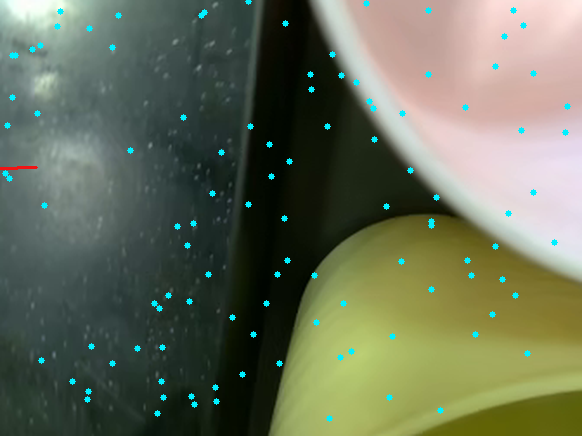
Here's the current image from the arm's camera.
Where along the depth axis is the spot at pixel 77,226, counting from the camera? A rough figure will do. I'd say 139 millimetres.
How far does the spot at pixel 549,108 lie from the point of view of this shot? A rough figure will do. I'd say 124 millimetres.
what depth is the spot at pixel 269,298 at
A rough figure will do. I'd estimate 144 millimetres.
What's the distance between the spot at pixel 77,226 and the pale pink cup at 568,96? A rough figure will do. Just about 117 millimetres.
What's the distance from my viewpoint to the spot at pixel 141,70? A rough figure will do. Estimated at 129 millimetres.
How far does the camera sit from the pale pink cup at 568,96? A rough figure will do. About 124 millimetres.
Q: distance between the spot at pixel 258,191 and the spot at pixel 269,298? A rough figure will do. About 28 millimetres, straight-line.
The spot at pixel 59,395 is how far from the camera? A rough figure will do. Roughly 154 millimetres from the viewpoint.
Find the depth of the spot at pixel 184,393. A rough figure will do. 155 millimetres.
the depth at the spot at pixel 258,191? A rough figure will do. That's 137 millimetres.
